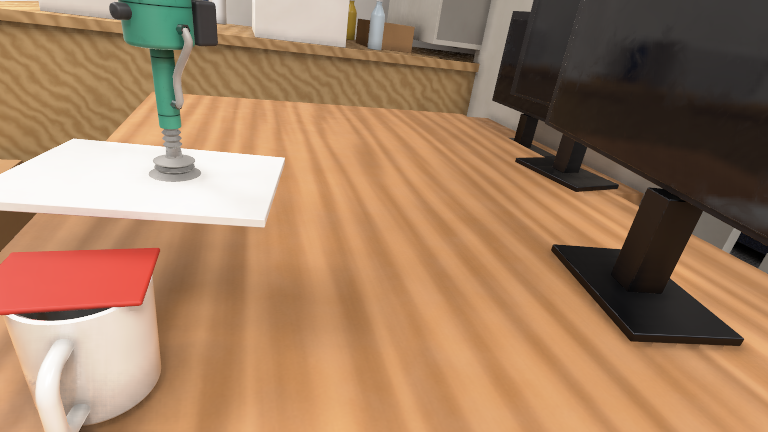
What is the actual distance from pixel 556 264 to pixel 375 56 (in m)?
1.518

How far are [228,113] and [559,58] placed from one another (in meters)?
0.856

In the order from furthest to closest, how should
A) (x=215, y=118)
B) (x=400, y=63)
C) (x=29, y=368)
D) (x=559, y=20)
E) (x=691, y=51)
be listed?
1. (x=400, y=63)
2. (x=215, y=118)
3. (x=559, y=20)
4. (x=691, y=51)
5. (x=29, y=368)

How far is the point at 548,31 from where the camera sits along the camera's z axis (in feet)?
3.306

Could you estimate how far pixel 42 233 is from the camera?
0.506 meters

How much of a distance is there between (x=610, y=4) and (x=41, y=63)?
187.3 cm

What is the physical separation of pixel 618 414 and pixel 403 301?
0.227m

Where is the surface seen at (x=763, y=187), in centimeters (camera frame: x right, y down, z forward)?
(34.7, -2.6, 38.3)

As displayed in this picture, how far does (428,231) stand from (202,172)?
0.350 m

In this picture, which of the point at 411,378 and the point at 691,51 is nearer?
the point at 411,378

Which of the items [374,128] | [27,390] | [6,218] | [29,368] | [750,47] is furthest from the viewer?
[6,218]

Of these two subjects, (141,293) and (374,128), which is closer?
(141,293)

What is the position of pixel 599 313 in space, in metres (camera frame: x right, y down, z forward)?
(0.261, 0.118, 0.506)

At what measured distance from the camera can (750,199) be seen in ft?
1.291

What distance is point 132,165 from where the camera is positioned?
0.399m

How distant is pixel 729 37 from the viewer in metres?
0.428

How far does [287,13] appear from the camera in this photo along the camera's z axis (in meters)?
1.713

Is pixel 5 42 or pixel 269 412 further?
pixel 5 42

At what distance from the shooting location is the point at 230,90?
1779mm

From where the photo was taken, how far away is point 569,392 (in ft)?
1.261

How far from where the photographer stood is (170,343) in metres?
0.376

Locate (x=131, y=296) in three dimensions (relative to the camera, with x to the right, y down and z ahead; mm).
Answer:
(-167, 53, 278)

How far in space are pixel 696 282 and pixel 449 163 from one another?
0.530m
